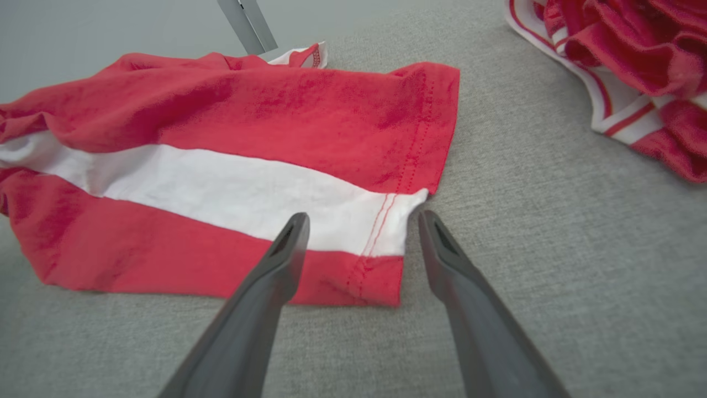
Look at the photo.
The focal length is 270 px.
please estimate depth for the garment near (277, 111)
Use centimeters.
About 15.8 centimetres
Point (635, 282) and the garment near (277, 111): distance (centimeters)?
About 17.5 centimetres
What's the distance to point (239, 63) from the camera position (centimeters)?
About 23.1 centimetres
